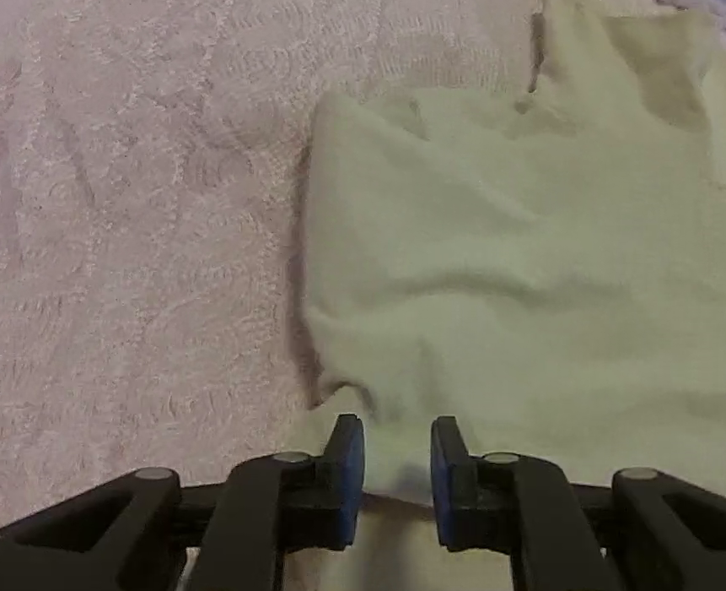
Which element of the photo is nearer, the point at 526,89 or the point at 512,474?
the point at 512,474

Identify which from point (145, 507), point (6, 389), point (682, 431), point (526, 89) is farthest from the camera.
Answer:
point (526, 89)

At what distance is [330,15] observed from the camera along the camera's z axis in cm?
27.8

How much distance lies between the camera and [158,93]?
23.4 cm

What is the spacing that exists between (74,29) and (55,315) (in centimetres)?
14.0

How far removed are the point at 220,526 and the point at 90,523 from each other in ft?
0.071

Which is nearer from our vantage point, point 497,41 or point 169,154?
point 169,154

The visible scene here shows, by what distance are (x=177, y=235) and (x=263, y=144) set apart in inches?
2.02

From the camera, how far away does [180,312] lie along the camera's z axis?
19.4 cm

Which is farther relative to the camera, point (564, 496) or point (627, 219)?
point (627, 219)

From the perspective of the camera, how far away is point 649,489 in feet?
0.283

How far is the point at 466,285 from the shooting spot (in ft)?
0.717

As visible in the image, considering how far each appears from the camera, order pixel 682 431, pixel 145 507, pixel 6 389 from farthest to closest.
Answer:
1. pixel 682 431
2. pixel 6 389
3. pixel 145 507

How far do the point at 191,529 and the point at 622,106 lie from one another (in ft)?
0.956

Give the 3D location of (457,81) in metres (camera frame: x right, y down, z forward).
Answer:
(0.042, -0.098, 0.274)

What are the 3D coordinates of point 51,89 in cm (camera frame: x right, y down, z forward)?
(-12.8, -8.2, 22.4)

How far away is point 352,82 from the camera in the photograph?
26.0 cm

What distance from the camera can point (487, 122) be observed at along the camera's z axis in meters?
0.265

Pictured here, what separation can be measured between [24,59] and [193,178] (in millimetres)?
103

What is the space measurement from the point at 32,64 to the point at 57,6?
0.040m

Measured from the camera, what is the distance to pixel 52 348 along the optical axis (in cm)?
17.8

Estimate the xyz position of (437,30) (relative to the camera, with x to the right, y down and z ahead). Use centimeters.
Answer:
(3.5, -13.0, 28.9)

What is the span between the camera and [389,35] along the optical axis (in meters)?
0.280
